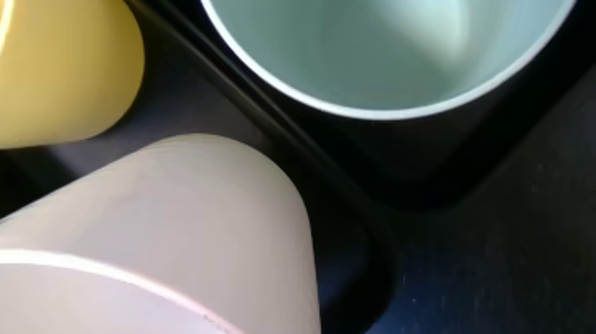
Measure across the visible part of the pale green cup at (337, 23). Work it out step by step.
Actual size ≈ 6.1 cm
Endpoints: (214, 23), (560, 23)
Size in the image = 560 − 214 = 346 px
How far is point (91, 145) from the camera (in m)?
0.186
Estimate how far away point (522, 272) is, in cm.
17.6
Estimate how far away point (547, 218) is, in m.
0.174
